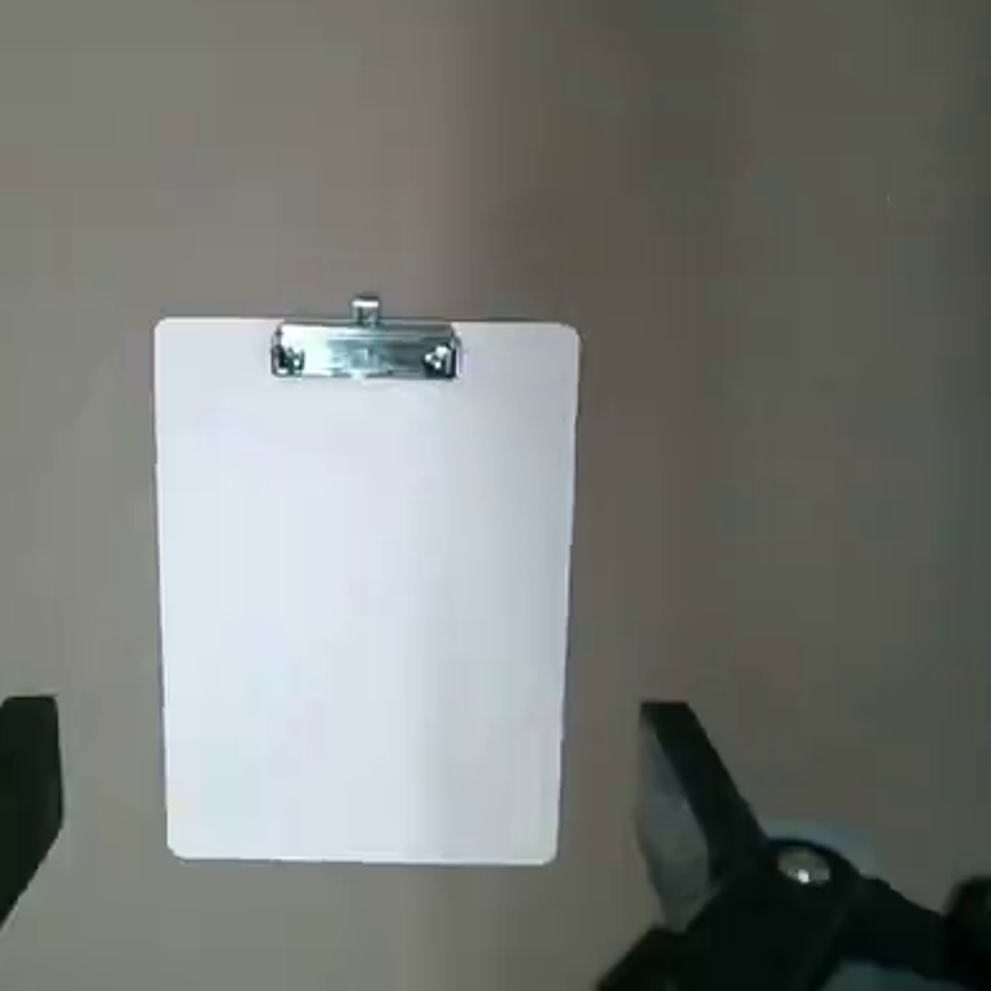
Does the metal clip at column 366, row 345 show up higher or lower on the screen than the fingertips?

higher

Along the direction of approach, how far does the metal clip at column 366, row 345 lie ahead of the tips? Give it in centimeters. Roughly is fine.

37 cm

